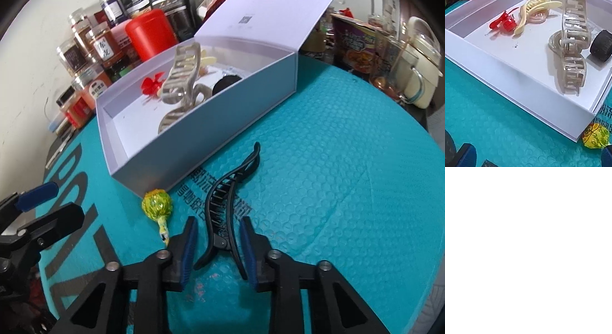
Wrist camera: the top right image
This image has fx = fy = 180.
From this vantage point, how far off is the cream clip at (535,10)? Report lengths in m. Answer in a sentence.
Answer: In this image, the depth of the cream clip at (535,10) is roughly 0.288 m.
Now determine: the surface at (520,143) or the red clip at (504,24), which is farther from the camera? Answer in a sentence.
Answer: As for the surface at (520,143) and the red clip at (504,24), the farther away is the red clip at (504,24).
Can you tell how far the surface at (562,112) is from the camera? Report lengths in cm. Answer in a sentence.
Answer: The surface at (562,112) is at a depth of 15.9 cm.
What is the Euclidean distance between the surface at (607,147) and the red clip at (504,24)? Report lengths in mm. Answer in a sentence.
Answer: Taking depth into account, the surface at (607,147) and the red clip at (504,24) are 227 mm apart.
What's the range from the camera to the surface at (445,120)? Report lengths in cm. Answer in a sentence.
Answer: The camera sees the surface at (445,120) at a depth of 18.6 cm.
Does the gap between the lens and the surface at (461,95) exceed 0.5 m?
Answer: no
